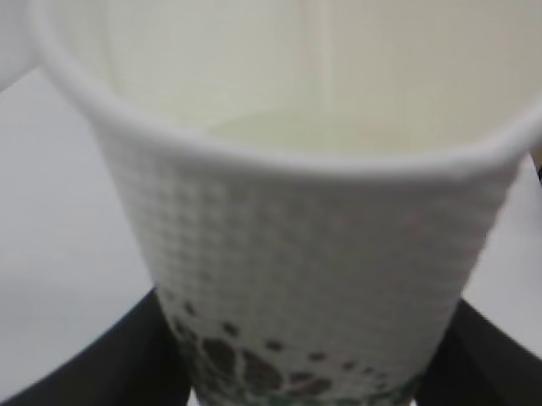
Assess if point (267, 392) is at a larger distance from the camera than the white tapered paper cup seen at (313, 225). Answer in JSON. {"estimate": true}
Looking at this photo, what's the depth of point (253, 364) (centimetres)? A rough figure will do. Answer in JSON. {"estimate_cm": 8}
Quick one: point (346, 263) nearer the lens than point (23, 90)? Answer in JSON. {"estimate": true}
